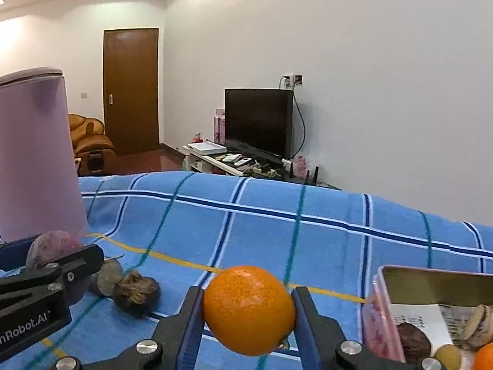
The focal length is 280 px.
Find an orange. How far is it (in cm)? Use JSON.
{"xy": [248, 310], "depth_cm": 10.1}
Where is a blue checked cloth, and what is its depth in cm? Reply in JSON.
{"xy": [179, 226], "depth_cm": 31.8}
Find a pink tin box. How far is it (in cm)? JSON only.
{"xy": [409, 285], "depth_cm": 21.9}
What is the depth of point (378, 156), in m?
1.278
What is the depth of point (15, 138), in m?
0.215
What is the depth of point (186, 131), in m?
3.330
